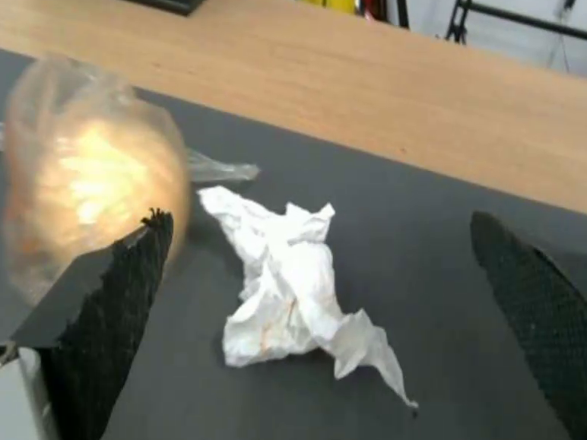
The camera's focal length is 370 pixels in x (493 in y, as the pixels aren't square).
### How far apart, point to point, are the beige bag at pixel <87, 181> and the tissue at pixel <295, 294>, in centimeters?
10.1 centimeters

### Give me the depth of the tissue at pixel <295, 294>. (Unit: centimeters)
17.2 centimeters

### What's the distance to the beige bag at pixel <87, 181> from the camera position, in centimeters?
16.6 centimeters

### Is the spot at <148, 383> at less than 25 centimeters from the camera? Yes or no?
yes

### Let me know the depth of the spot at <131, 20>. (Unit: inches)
14.2 inches

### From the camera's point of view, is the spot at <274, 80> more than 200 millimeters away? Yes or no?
yes

